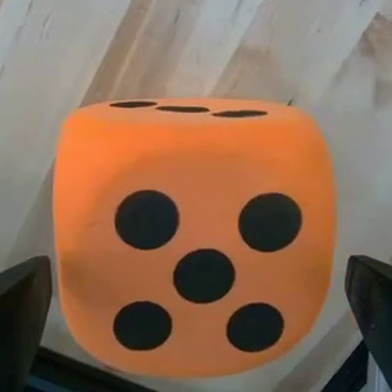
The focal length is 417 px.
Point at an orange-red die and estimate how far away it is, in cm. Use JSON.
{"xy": [191, 232], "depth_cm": 10.8}
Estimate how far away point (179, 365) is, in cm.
12.3
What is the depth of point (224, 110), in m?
0.12
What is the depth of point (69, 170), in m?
0.11
